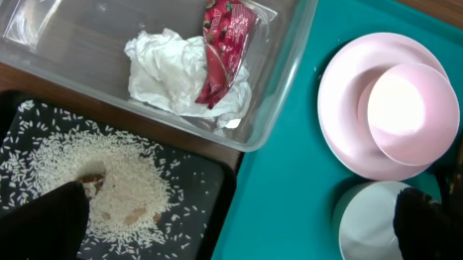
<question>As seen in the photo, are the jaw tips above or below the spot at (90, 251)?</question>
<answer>above</answer>
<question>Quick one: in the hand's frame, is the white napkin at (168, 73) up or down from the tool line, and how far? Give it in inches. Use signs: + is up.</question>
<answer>-2.6</answer>
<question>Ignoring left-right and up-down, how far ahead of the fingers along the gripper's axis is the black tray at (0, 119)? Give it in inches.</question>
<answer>9.0</answer>
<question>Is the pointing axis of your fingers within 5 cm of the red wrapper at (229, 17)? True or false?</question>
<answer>true</answer>
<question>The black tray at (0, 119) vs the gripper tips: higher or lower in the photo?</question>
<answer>higher</answer>
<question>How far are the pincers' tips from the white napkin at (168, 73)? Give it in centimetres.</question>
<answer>26.0</answer>
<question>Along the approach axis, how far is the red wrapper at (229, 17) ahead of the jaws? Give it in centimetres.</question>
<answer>28.6</answer>
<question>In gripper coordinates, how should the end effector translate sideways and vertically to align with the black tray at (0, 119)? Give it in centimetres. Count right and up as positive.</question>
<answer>(-26.8, -11.6)</answer>
